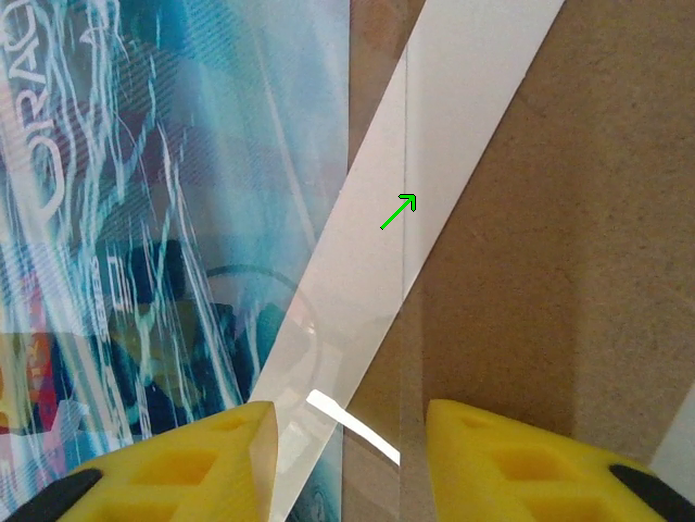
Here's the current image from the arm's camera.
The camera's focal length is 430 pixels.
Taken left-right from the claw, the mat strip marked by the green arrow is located 1.4 cm to the right.
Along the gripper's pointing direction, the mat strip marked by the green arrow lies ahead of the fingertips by 2.1 cm.
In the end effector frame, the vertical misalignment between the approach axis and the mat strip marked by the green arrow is 4.5 cm up.
